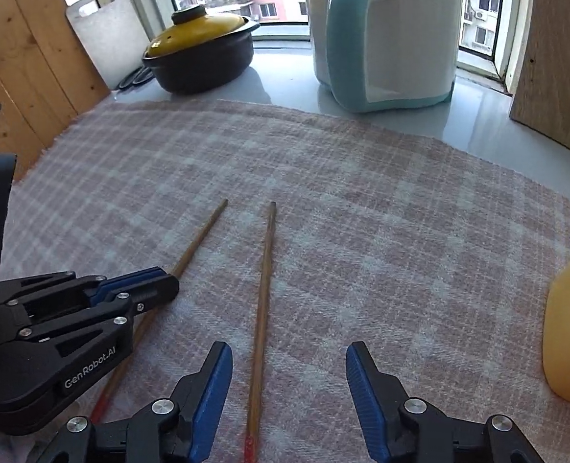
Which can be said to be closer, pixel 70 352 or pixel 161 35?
pixel 70 352

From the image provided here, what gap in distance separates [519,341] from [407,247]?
3.90 inches

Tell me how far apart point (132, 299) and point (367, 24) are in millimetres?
258

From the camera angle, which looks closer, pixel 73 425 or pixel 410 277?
pixel 73 425

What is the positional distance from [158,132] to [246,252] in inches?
8.81

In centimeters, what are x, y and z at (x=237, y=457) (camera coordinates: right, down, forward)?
(-2.6, 11.9, 12.6)

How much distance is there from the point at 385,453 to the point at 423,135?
0.886 feet

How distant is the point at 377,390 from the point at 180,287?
0.507ft

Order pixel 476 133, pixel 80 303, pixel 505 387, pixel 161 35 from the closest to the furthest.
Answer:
pixel 505 387 < pixel 80 303 < pixel 476 133 < pixel 161 35

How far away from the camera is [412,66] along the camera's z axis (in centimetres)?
23.7

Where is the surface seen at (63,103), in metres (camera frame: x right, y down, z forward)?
(-0.413, -0.259, 0.418)

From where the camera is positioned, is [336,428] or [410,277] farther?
[410,277]

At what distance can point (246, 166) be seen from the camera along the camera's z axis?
0.846 feet

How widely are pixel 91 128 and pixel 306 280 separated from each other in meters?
0.44

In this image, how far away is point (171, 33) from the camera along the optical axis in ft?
1.06

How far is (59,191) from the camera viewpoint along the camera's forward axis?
1.021 feet

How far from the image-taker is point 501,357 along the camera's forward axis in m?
0.13

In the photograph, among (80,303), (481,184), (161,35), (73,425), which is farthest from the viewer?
(161,35)

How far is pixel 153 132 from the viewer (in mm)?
332

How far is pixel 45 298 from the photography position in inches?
5.15

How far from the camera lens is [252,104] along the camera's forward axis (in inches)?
12.81

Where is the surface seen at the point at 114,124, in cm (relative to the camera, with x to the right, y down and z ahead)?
(-25.3, -16.9, 38.2)

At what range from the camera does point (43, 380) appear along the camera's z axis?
2.86 inches
